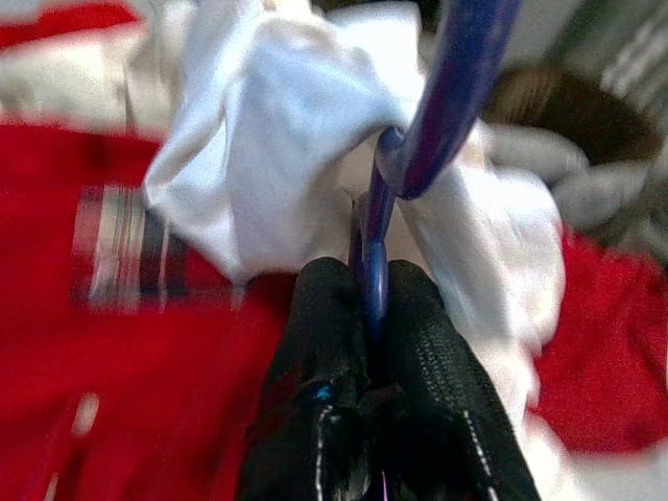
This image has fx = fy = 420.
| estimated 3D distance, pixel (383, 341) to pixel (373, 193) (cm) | 2.5 |
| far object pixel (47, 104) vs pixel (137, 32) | pixel (137, 32) |
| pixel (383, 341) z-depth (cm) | 7.1 |
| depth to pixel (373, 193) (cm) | 7.3 |
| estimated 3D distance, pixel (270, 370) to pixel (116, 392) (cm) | 15.4 |
